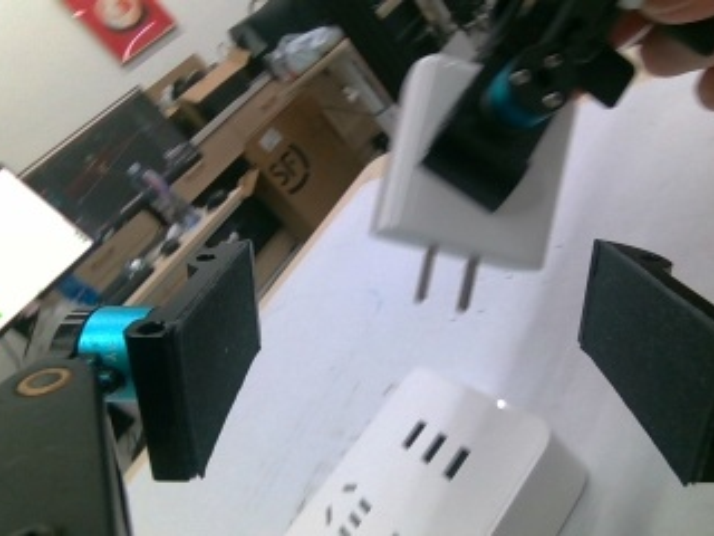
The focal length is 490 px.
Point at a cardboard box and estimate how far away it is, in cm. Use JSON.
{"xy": [300, 152], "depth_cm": 264.5}
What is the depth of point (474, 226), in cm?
12.5
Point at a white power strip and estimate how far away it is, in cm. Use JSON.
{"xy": [458, 467], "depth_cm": 17.9}
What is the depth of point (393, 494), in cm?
18.8
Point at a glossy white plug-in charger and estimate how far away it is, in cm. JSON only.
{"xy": [427, 217], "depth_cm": 12.3}
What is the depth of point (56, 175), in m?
1.532
